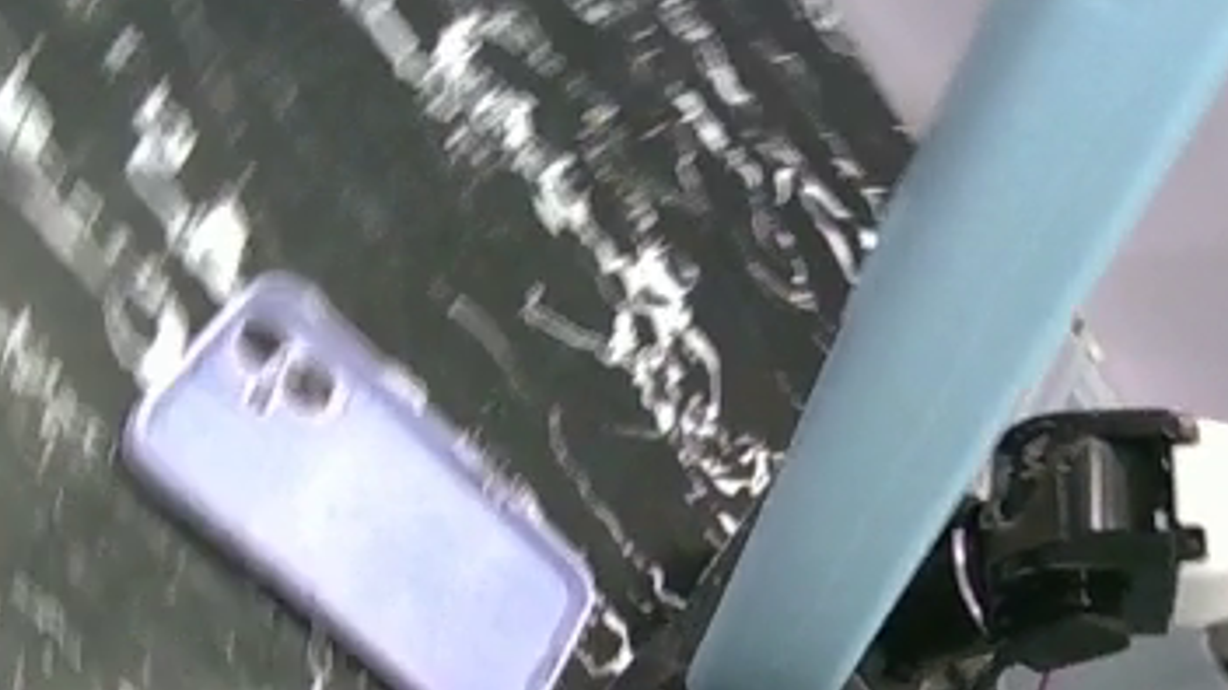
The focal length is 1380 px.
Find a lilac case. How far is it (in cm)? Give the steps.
Pixel: (288, 439)
Opposite edges: (190, 351), (559, 679)
Size in pixels = √((559 − 190)² + (679 − 351)²) = 494 px
True size ≈ 15.3 cm
Depth = focal length × true size / size in pixels = 1380 × 15.3 / 494 = 42.7 cm
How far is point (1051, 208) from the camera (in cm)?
8.2
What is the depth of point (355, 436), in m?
0.425
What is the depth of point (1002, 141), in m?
0.080
